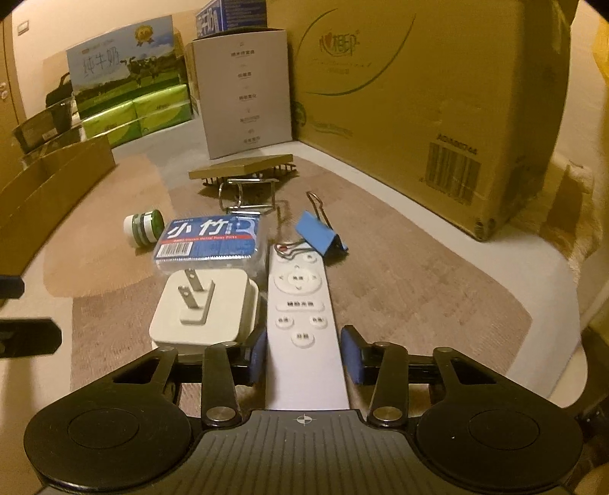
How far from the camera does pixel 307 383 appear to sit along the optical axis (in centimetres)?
11.8

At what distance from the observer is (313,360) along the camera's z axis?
12.8 centimetres

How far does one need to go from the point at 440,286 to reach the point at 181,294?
17.3cm

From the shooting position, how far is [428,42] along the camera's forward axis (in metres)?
0.168

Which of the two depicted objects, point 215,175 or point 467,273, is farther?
point 215,175

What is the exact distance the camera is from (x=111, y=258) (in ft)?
0.765

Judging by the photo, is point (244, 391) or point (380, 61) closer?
point (244, 391)

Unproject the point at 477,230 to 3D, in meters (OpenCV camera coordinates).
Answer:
(0.158, -0.030, 0.223)

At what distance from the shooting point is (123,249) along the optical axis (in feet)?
0.792

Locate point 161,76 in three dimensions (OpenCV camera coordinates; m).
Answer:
(-0.347, -0.459, 0.524)

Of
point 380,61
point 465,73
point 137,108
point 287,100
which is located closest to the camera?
point 465,73

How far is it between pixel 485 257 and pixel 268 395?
208 mm

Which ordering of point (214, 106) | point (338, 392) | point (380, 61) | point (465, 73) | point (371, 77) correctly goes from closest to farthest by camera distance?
point (338, 392) → point (465, 73) → point (380, 61) → point (371, 77) → point (214, 106)

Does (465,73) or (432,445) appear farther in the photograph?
(465,73)

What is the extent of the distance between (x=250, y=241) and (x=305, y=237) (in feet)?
0.153

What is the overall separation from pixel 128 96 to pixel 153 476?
0.762 m

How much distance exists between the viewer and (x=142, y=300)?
19.5cm

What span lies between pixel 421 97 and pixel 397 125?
44 millimetres

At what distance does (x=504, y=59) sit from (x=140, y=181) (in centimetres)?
44.7

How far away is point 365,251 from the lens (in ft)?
0.736

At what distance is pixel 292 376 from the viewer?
12.2cm

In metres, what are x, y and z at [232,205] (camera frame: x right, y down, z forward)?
(-0.073, -0.060, 0.285)

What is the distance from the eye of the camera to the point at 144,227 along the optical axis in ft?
0.737
